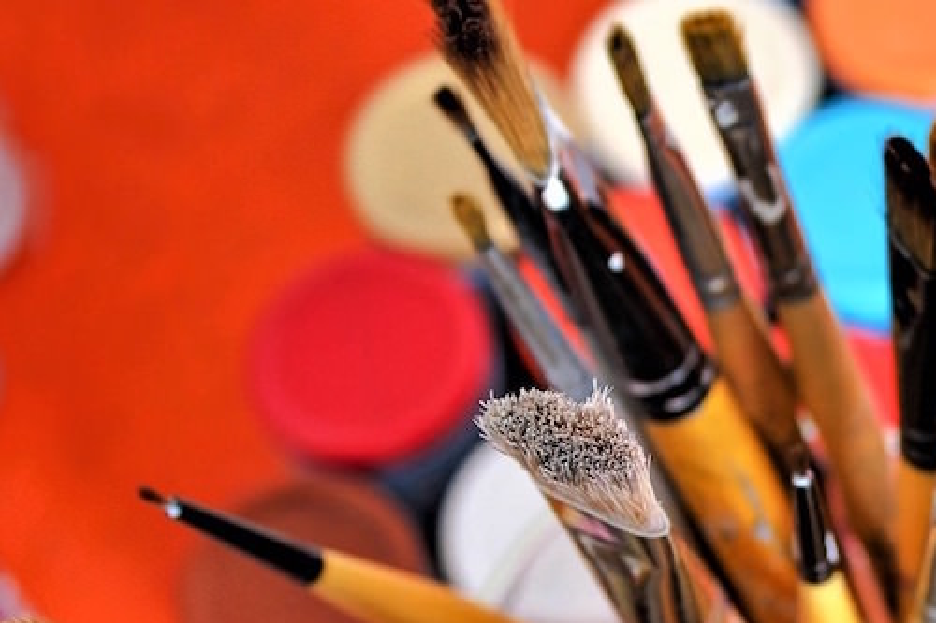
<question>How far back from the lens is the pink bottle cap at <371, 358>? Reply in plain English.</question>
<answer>The camera is separated from the pink bottle cap at <371, 358> by 389 millimeters.</answer>
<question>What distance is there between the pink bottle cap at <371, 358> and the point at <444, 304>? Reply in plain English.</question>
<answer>Taking depth into account, the pink bottle cap at <371, 358> and the point at <444, 304> are 15 millimeters apart.</answer>
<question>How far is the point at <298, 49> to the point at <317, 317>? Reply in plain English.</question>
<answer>Straight-line distance, the point at <298, 49> to the point at <317, 317>: 59 millimeters.</answer>
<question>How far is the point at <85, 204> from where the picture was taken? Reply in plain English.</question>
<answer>Measured from the camera, the point at <85, 204> is 419 millimeters away.</answer>
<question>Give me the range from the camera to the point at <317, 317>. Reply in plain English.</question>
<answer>The point at <317, 317> sits 394 millimeters from the camera.</answer>
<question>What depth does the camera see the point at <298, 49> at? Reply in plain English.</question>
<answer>The point at <298, 49> lies at roughly 425 millimeters from the camera.</answer>
